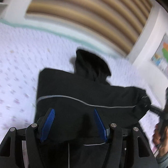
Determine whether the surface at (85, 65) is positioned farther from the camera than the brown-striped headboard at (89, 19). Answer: no
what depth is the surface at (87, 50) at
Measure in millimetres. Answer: Roughly 446 mm from the viewpoint.
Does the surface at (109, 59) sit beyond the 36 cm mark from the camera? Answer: yes
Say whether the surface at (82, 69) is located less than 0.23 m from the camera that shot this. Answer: no
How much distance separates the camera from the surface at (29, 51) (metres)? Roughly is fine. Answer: 0.34 m from the camera.
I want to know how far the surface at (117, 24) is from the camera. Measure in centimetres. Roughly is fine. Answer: The depth is 72 cm.
